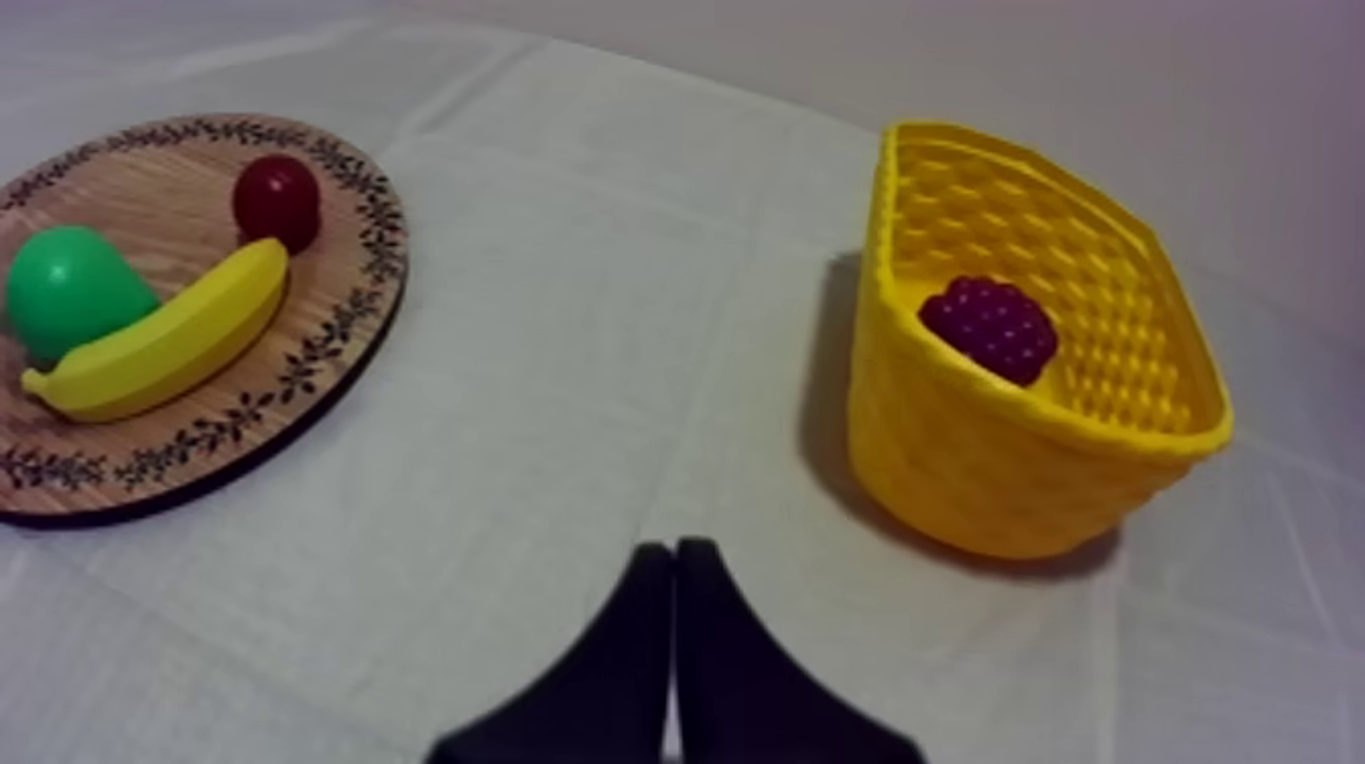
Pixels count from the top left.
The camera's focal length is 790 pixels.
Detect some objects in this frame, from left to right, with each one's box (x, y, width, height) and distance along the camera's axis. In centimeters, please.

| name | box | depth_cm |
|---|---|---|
| round wooden tray | [0, 114, 408, 412] | 37.4 |
| green toy fruit | [6, 226, 152, 134] | 25.3 |
| yellow toy banana | [20, 238, 268, 185] | 27.0 |
| red toy fruit | [232, 154, 89, 100] | 34.1 |
| yellow basket | [849, 124, 384, 435] | 36.1 |
| red toy fruit | [918, 276, 140, 110] | 39.4 |

